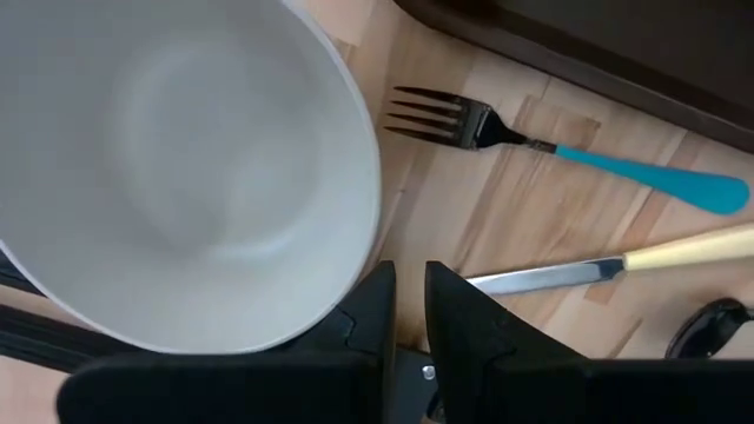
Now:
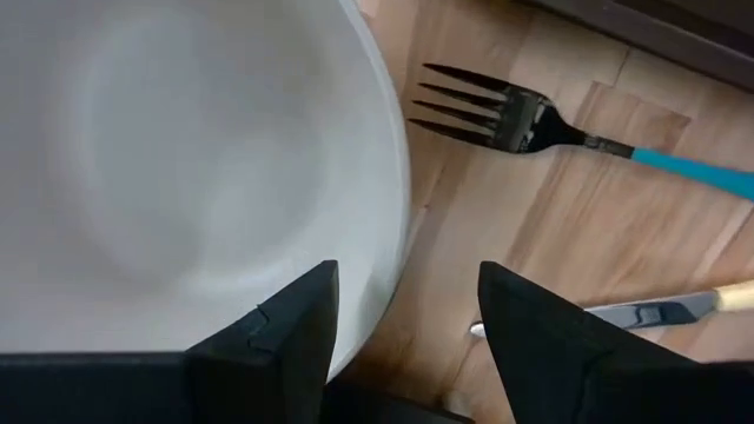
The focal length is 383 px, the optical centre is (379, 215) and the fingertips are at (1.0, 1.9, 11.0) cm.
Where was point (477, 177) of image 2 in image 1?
[440, 168]
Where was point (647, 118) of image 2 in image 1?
[568, 122]
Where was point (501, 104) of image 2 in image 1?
[457, 113]
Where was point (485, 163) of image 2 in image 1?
[446, 157]
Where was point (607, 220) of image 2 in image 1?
[541, 201]
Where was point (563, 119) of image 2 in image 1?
[504, 124]
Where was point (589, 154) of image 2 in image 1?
[526, 151]
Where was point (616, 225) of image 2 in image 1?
[548, 204]
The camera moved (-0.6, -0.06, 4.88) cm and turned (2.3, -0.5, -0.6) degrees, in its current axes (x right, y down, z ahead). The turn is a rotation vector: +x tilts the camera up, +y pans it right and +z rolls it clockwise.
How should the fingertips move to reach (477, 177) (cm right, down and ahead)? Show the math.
Match in image 1: (440, 168)
Lens distortion: small
Without the rotation = (440, 168) rotated by (-2.3, 0.5, 0.6) degrees = (444, 184)
Shift in x = 444 - 477 = -33 px
Pixels from centre = 444 - 379 = 65 px
Depth = (focal length · move right - pixels from centre · move ahead) / shift = (383 · (-0.6) - 65 · 4.88) / (-33) = (-229.8 - 317.2) / (-33) = -547 / (-33) = 16.6 cm
Right of the camera = (x - centre x) · depth / focal length = (477 - 379) · 16.6 / 383 = 4.2 cm
Down from the camera = (y - centre y) · depth / focal length = (177 - 215) · 16.6 / 383 = -1.6 cm
Offset = (right, down, depth) - fingertips = (4.2, -1.6, 16.6) - (1.0, 1.9, 11.0) = (3.2, -3.5, 5.6) cm
Is that point where the fingertips would close? no
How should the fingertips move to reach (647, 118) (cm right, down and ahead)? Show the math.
Match in image 1: (568, 122)
Lens distortion: small
Without the rotation = (568, 122) rotated by (-2.3, 0.5, 0.6) degrees = (571, 140)
Shift in x = 571 - 647 = -76 px
Pixels from centre = 571 - 379 = 192 px
Depth = (focal length · move right - pixels from centre · move ahead) / shift = (383 · (-0.6) - 192 · 4.88) / (-76) = (-229.8 - 936.96) / (-76) = -1166.76 / (-76) = 15.4 cm
Right of the camera = (x - centre x) · depth / focal length = (647 - 379) · 15.4 / 383 = 10.8 cm
Down from the camera = (y - centre y) · depth / focal length = (118 - 215) · 15.4 / 383 = -3.9 cm
Offset = (right, down, depth) - fingertips = (10.8, -3.9, 15.4) - (1.0, 1.9, 11.0) = (9.8, -5.8, 4.4) cm
Is that point where the fingertips would close? no
